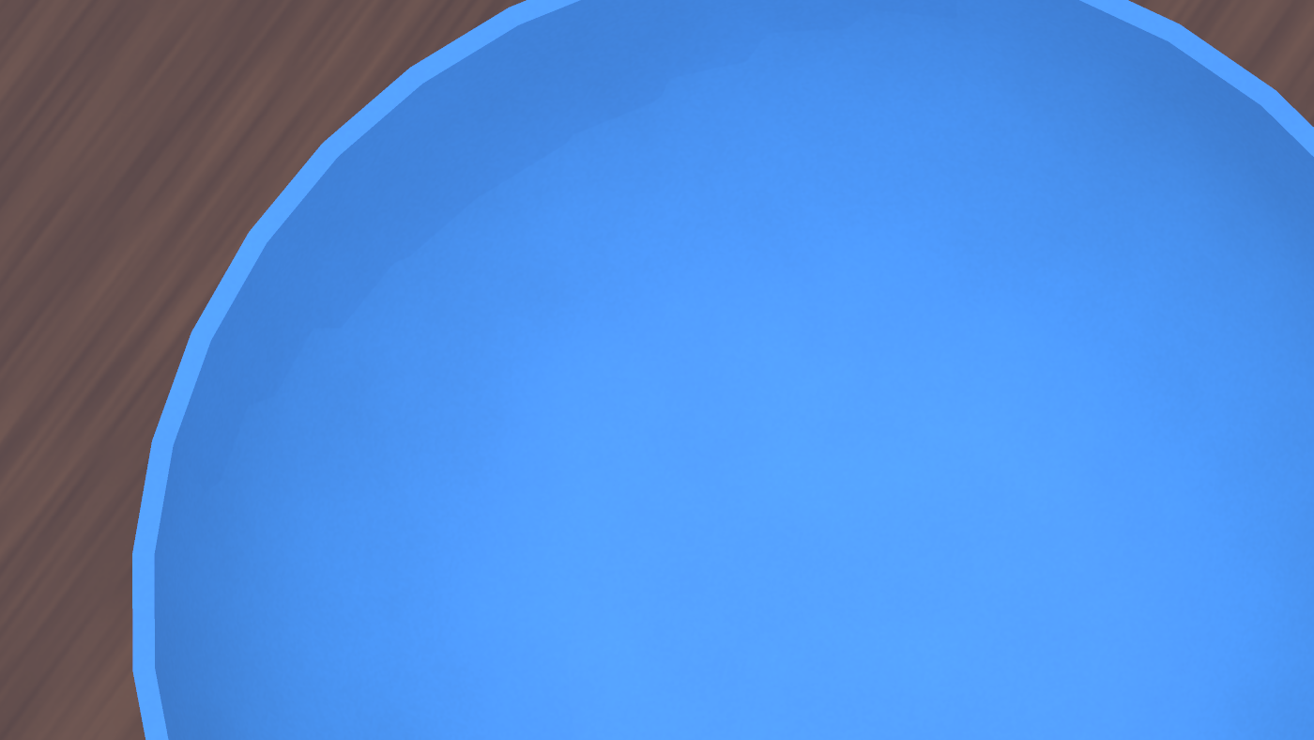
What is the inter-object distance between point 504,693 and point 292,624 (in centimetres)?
3.5

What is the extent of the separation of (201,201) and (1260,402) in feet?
0.532

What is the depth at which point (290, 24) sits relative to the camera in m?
0.774

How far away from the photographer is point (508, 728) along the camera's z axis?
73.3 centimetres

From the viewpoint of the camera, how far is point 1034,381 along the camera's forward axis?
2.435 ft

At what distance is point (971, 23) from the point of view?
0.719 meters

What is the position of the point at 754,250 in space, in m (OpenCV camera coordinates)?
(0.014, -0.017, 0.744)

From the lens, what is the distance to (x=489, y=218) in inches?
28.80

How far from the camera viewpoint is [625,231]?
2.428ft

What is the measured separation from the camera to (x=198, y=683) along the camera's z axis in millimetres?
699

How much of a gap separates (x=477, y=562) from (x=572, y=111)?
0.067 meters

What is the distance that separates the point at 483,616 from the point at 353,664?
23 millimetres

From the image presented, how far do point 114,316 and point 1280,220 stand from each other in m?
0.176

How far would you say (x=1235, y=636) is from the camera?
72.5 centimetres

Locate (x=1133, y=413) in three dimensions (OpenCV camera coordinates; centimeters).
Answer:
(6.9, 0.6, 73.6)

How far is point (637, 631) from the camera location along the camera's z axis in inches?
29.03

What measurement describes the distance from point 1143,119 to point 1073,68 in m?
0.012

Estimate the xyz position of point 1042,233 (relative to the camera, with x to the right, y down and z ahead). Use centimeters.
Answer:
(5.5, -2.0, 73.6)
